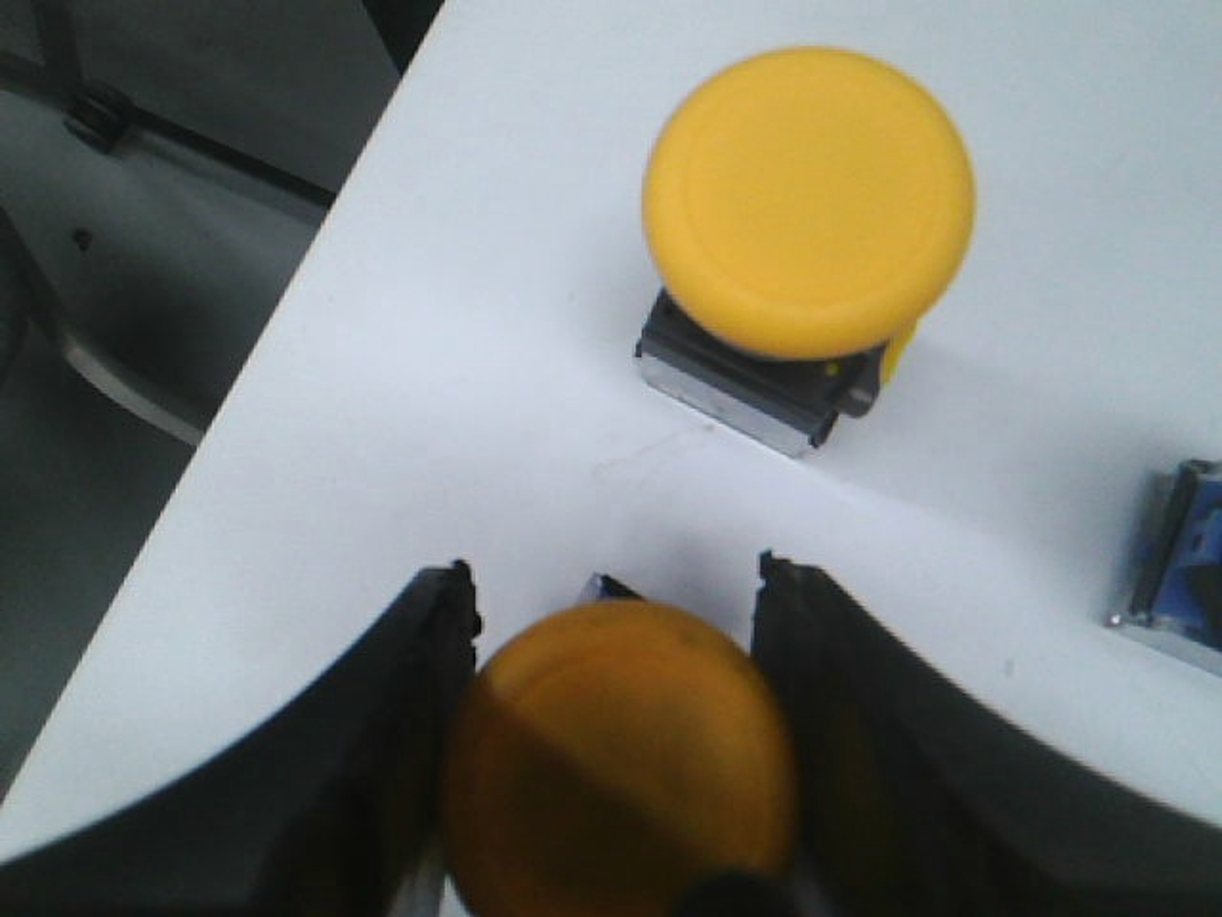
**how wide would u say the yellow button at (812,199) is
(Unit: mm) A rough figure will do. Don't use digits.**
Thirty-eight millimetres

**How far into the scene is the yellow button at (812,199), counting from the camera? (Unit: mm) A rough figure will do. Don't use digits.**
One hundred eight millimetres

